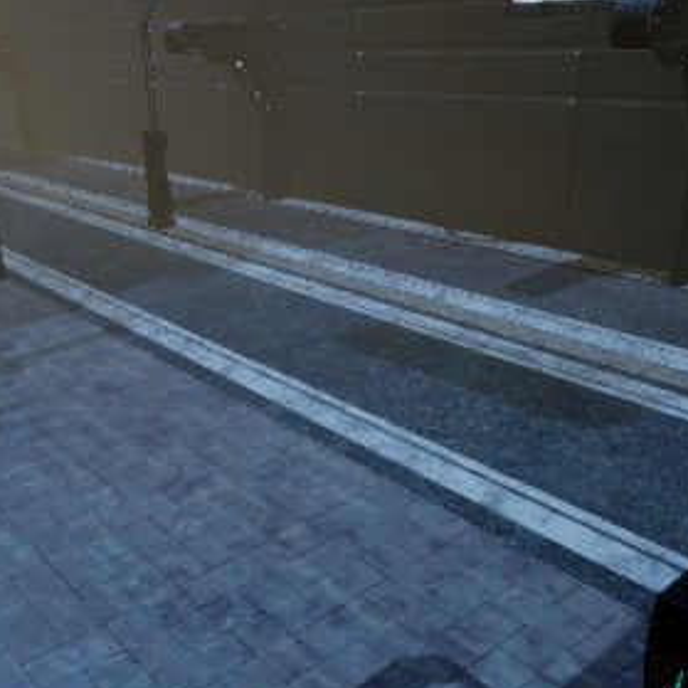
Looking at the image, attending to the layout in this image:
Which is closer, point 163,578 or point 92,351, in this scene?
point 163,578

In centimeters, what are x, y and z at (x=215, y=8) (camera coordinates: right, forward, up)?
(-405, 2444, 1004)

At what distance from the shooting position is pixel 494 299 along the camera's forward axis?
50.5ft

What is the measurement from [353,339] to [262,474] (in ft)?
15.0

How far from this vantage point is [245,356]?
12902 millimetres

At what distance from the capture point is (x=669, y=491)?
930 centimetres

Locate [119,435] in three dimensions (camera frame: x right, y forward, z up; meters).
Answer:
(-3.09, 10.35, -1.26)

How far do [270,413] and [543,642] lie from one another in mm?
5141

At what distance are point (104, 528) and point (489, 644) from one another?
13.7 feet

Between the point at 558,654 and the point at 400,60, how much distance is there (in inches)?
637

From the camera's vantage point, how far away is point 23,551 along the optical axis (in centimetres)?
792

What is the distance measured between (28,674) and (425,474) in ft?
16.5

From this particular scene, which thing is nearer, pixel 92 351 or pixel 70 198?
pixel 92 351

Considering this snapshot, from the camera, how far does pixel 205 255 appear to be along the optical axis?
18.6 m

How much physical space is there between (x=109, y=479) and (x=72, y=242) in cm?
1222

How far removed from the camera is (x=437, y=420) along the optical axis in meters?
10.8

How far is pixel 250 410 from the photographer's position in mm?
11072

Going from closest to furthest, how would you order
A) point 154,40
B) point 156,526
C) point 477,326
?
point 156,526
point 477,326
point 154,40

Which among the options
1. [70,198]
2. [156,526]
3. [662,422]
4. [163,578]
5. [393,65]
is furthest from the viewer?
[70,198]

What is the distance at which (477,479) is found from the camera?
9.46 metres

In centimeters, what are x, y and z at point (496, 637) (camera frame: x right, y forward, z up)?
(130, 702, -260)

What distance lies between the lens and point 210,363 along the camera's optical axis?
12.6 m

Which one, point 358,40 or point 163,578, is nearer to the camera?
point 163,578
